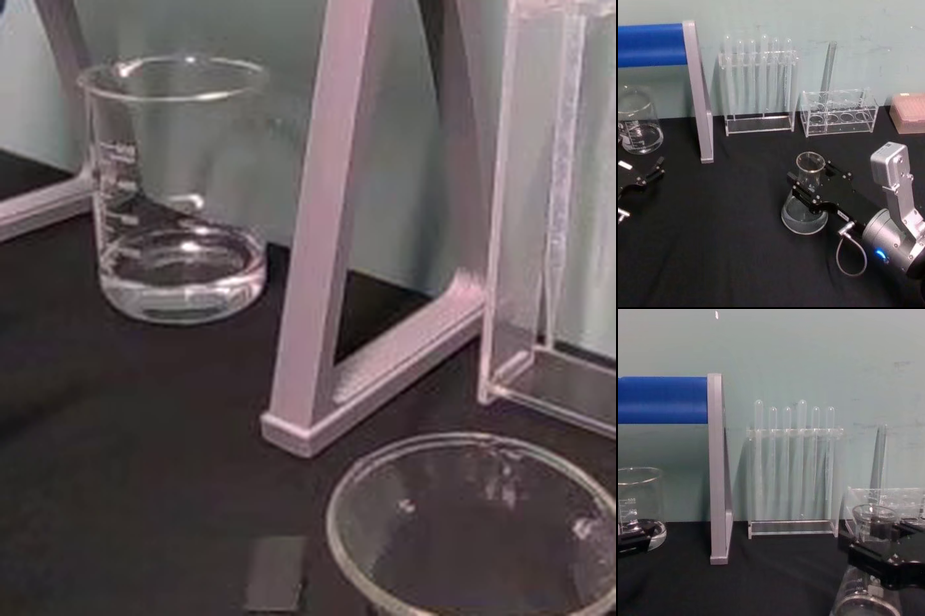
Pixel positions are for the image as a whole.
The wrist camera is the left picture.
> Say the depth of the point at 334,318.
Roughly 408 mm from the viewpoint.
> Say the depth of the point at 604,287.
Roughly 475 mm from the viewpoint.
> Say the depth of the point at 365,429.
Roughly 437 mm from the viewpoint.
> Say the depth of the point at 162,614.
Roughly 344 mm from the viewpoint.
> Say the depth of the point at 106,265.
Roughly 521 mm from the viewpoint.
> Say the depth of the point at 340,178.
Roughly 391 mm from the viewpoint.
